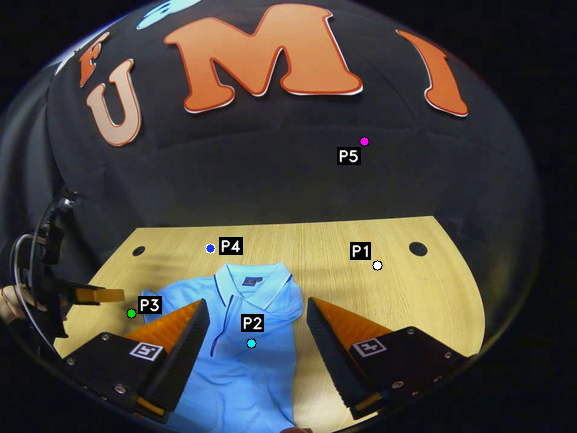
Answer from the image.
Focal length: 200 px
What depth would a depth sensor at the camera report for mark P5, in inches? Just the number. 14.3
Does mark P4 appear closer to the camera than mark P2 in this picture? Nope
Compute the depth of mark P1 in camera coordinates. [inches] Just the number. 15.0
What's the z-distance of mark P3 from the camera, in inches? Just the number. 11.1
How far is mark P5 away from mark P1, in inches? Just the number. 11.7
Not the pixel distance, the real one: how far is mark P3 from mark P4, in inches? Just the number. 11.7
